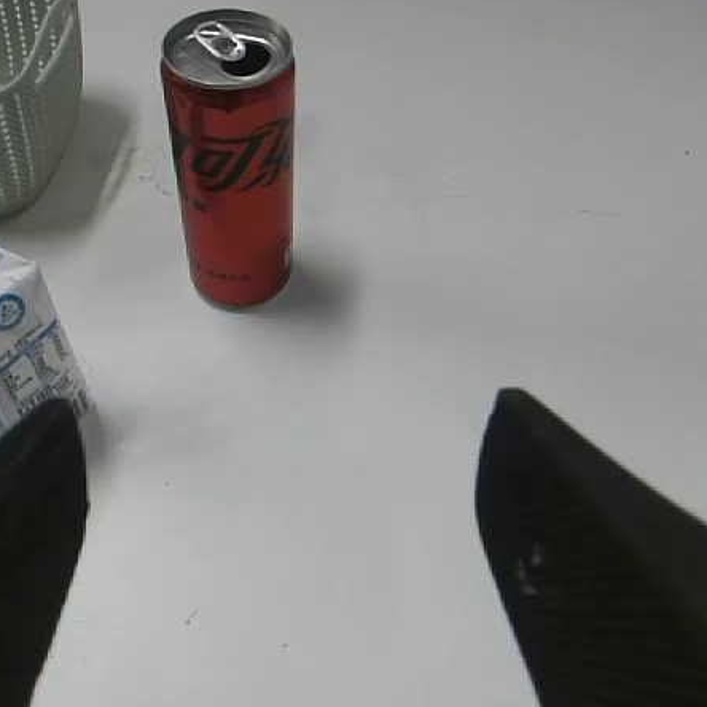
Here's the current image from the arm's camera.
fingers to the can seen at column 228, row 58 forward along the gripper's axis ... 216 mm.
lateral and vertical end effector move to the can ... 18 mm to the left, 32 mm up.
